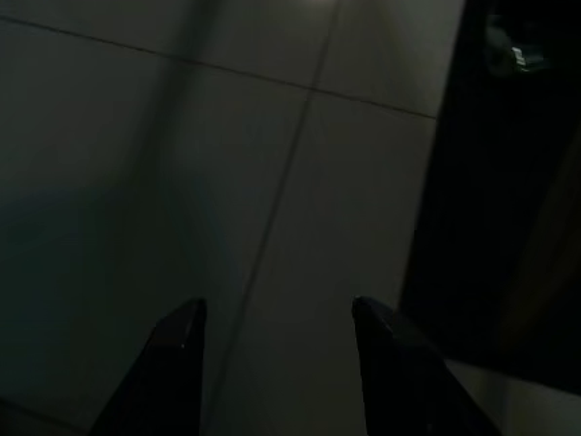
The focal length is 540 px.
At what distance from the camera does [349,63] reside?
2.875ft

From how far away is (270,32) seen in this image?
0.891 meters

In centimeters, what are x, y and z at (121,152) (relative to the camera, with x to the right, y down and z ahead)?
(-25.7, -9.9, 81.0)

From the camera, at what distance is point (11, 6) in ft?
2.929

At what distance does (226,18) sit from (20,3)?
35.2 cm

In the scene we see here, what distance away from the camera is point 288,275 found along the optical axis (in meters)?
0.751

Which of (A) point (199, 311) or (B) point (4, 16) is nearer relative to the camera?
(A) point (199, 311)

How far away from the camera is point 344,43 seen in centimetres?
88.9

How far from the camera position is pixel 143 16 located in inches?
35.12

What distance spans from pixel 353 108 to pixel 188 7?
1.058 ft

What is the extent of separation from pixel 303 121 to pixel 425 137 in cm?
18.4

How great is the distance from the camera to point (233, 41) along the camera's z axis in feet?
2.899

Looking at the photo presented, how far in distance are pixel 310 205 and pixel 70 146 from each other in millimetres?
376

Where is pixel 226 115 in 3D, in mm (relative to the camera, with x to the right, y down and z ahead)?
(-99, -157, 838)

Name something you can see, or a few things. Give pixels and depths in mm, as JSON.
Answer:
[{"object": "tiled floor", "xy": [149, 172], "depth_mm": 800}]

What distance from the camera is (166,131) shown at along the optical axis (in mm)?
824

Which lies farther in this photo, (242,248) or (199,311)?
(242,248)
